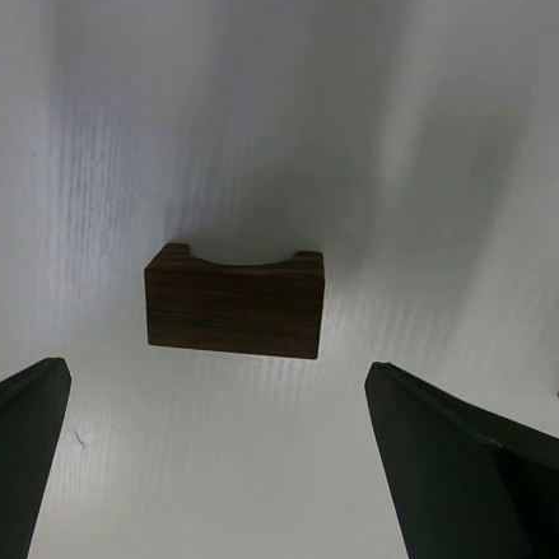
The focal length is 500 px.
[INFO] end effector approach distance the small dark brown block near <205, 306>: 1.1 inches.
